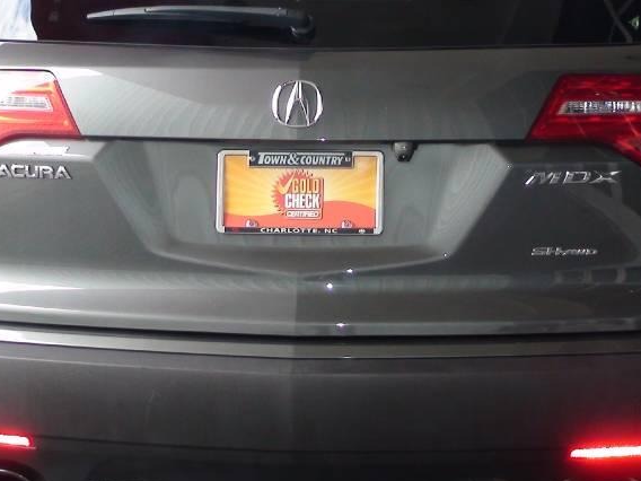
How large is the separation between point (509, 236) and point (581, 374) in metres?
0.30

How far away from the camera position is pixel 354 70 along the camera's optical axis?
11.0 ft

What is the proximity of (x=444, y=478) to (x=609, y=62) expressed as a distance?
2.92 ft

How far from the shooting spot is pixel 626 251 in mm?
3384

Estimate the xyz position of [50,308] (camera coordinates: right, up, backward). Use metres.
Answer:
(-0.54, -0.14, -3.41)

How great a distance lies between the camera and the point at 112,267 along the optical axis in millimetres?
3405

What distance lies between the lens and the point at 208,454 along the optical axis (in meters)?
3.42

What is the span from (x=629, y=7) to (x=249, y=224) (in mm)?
917

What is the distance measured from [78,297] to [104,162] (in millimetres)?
272

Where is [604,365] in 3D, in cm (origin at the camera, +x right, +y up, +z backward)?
(55, -24, -337)

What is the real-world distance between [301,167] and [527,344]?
558 millimetres

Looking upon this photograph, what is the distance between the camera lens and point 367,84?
3343 mm

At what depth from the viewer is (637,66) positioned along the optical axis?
11.2 feet

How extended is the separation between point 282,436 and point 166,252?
1.40ft

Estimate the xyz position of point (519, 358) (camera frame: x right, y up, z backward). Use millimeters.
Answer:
(386, -228, -3354)

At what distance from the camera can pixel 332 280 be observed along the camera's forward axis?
3.36 m

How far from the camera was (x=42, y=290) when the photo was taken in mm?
3422

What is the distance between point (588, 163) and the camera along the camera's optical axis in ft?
11.0
